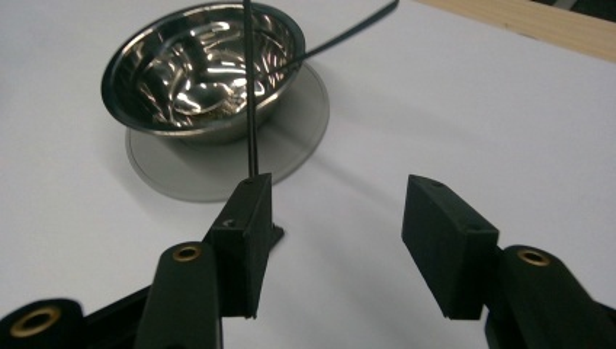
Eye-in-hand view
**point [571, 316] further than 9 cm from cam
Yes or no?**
No.

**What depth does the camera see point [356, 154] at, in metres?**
The camera is 0.221 m from point [356, 154].

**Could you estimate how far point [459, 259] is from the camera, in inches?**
The depth is 2.6 in.

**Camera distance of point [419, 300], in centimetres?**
Maybe 16.7 cm.

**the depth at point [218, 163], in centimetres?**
Close to 22.2 cm.

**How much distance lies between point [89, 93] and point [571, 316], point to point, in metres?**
Looks like 0.346 m.

